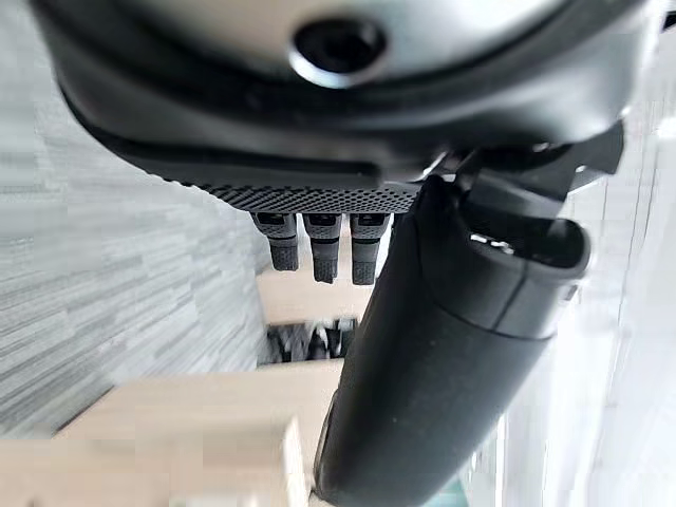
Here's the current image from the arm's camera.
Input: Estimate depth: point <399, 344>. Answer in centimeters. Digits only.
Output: 6.2
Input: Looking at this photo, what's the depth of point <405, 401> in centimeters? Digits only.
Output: 6.5
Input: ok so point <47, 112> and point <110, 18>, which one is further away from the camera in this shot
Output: point <47, 112>
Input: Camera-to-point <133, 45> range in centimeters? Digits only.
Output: 4.2
